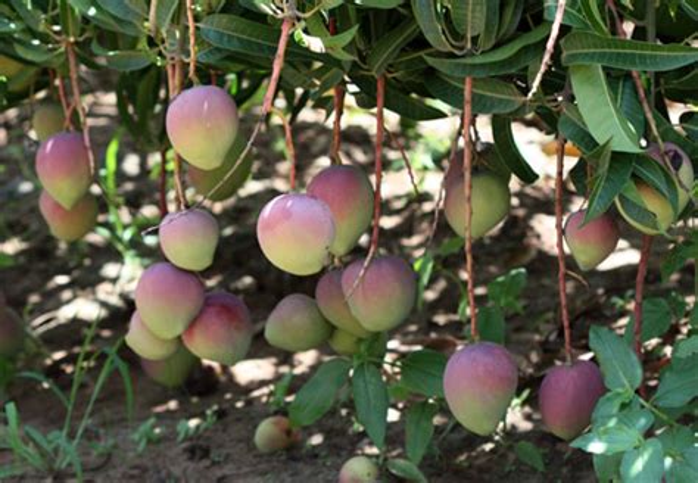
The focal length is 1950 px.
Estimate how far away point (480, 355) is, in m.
2.312
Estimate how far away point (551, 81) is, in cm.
236.7
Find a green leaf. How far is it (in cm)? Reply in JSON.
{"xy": [251, 39], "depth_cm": 234.9}
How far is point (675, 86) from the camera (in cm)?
235.4
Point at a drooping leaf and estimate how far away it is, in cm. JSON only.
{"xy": [495, 58], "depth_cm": 224.4}
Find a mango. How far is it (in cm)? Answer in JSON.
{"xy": [480, 386], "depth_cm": 229.3}
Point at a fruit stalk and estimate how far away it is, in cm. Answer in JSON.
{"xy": [469, 201], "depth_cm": 230.1}
